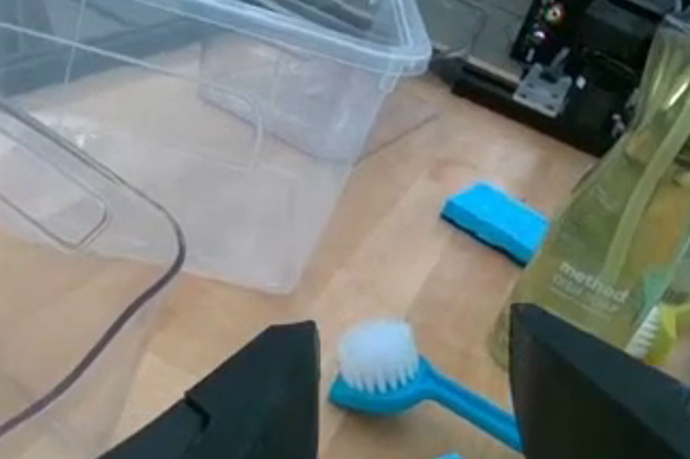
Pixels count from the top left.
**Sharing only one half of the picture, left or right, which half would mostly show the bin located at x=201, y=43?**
left

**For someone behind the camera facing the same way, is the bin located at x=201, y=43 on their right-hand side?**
no

